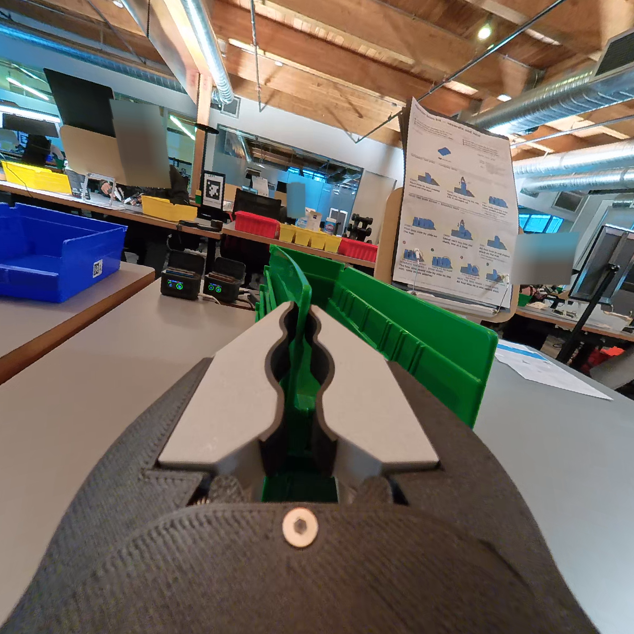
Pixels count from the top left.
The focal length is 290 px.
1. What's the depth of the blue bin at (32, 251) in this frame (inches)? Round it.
Looks like 25 inches.
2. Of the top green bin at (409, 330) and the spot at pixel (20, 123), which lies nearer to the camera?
Going with the top green bin at (409, 330).
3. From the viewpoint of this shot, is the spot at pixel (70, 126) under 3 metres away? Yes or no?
yes
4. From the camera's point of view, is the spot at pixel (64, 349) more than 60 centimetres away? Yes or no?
no
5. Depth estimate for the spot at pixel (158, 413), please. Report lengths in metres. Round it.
Estimated at 0.07 metres.
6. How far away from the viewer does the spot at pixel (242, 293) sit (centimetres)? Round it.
Somewhere near 75 centimetres.
